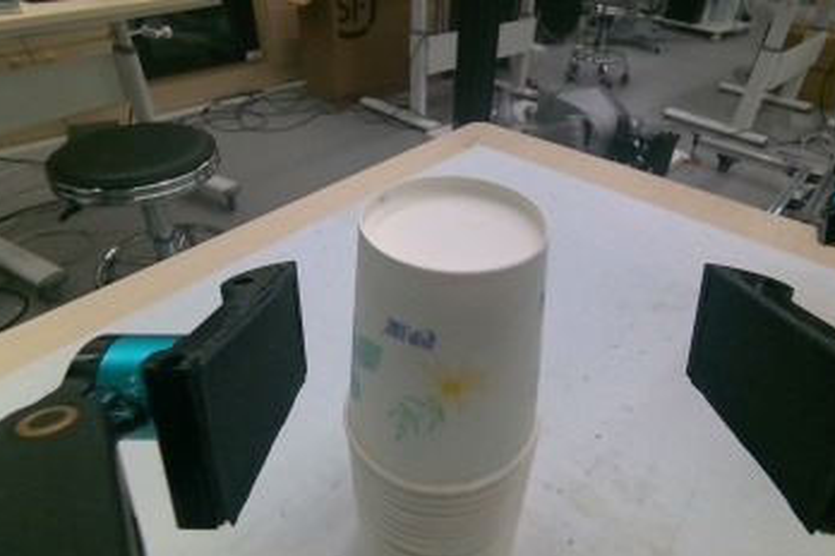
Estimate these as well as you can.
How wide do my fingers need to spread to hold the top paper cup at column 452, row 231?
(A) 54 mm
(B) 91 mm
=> A
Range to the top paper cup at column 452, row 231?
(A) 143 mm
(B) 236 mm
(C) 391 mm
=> A
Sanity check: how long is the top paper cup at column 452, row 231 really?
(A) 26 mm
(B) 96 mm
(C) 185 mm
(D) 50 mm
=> B
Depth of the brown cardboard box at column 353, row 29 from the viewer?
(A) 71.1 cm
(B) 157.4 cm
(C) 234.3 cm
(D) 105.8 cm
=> C
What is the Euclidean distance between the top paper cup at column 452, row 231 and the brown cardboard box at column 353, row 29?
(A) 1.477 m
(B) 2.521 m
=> B
